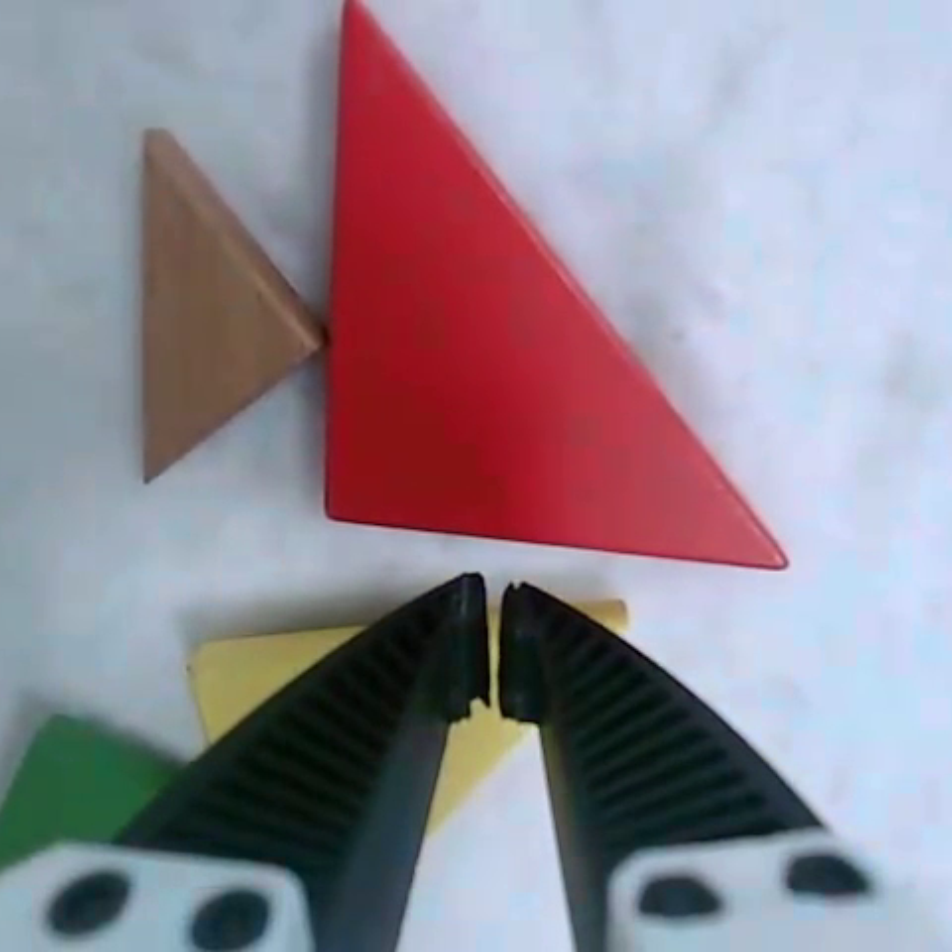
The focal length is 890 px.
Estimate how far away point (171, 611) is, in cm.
14.0
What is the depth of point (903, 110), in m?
0.11
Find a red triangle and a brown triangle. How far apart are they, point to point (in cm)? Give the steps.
Red triangle: pixel (488, 397), depth: about 11.9 cm
Brown triangle: pixel (201, 306), depth: about 11.5 cm
Difference in the image plane: about 3.8 cm
Depth difference = 11.9 - 11.5 = 0.4 cm
Total distance = sqrt(difference in the image plane^2 + depth difference^2) = sqrt(3.8^2 + 0.4^2) = 3.8 cm
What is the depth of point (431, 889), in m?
0.16
